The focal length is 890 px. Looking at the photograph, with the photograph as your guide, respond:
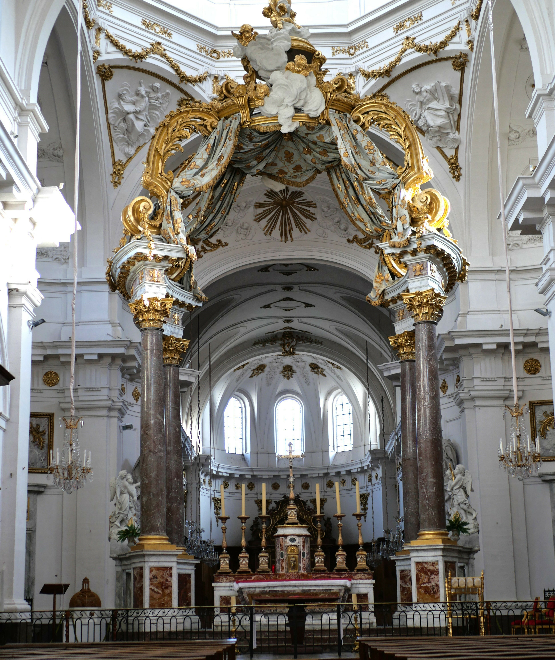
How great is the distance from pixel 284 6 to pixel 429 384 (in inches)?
214

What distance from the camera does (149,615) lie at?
1034 cm

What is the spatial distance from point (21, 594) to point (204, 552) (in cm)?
1460

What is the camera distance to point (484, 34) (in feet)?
49.0

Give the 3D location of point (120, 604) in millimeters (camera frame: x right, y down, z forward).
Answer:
(-2398, 4199, 13586)

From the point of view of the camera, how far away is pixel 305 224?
66.4 feet

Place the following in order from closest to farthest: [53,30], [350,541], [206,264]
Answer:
[53,30]
[206,264]
[350,541]

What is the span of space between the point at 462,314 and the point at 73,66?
322 inches

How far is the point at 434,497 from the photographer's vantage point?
11.0m

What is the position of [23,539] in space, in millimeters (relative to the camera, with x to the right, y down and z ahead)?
(-2912, 2408, 10195)

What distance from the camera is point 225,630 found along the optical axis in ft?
35.2

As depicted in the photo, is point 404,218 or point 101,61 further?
point 101,61

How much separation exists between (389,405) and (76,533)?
45.9 feet

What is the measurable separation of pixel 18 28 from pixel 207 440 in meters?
20.1

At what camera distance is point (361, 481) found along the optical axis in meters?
29.9

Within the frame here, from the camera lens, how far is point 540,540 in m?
15.2

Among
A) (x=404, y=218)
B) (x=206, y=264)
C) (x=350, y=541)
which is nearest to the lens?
(x=404, y=218)

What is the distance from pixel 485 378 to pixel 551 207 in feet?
18.9

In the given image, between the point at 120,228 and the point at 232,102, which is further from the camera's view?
the point at 120,228

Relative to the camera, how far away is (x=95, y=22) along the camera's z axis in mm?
15344

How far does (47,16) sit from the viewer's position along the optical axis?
38.8 feet

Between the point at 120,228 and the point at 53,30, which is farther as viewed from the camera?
the point at 120,228

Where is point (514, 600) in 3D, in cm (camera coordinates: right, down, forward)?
(351, 400, 1313)
